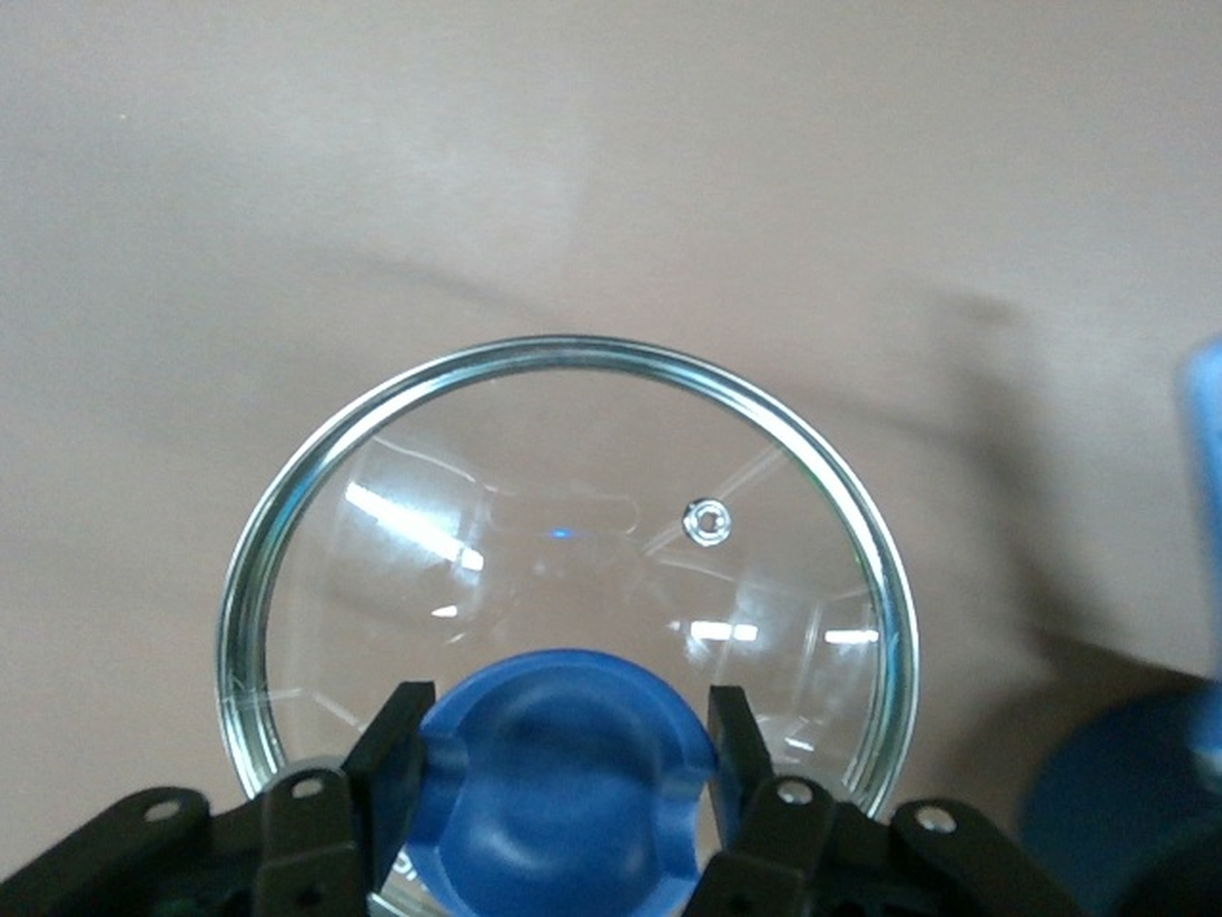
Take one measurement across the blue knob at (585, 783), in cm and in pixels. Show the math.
Real size ≈ 5.2 cm
Opposite edges: (422, 783), (705, 783)
Size in pixels = 705 − 422 = 283 px
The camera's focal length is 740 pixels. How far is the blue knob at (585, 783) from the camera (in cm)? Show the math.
Depth = focal length × real size / size in pixels = 740 × 5.2 / 283 = 13.6 cm
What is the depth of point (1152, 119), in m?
0.296
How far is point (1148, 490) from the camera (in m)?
0.328
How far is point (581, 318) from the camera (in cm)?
34.5
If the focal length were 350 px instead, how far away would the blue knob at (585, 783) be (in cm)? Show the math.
Depth = focal length × real size / size in pixels = 350 × 5.2 / 283 = 6.4 cm
